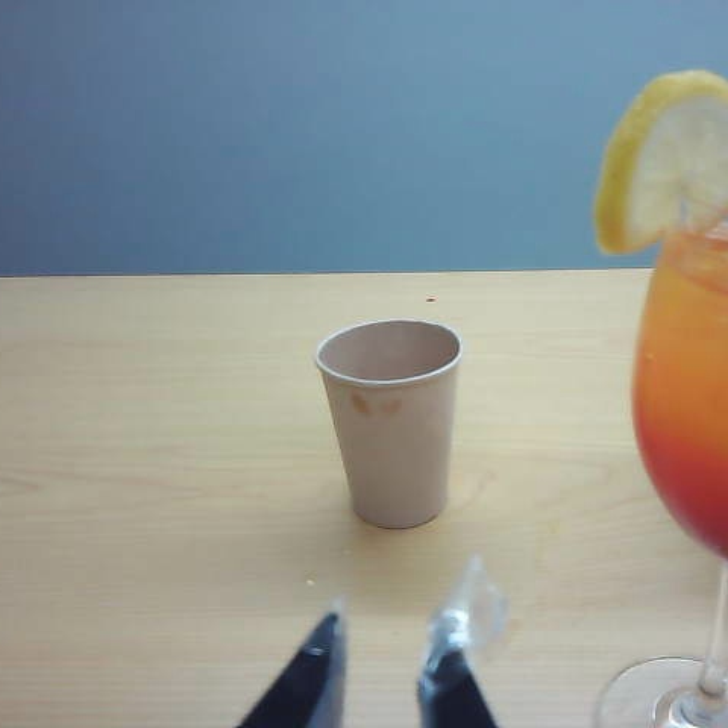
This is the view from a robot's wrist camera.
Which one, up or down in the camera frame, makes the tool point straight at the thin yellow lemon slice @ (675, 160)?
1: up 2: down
1
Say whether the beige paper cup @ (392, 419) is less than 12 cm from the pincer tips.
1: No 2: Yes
1
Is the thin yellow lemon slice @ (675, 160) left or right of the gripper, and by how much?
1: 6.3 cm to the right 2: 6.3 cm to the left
1
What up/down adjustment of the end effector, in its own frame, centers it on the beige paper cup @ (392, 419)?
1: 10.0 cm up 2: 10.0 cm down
2
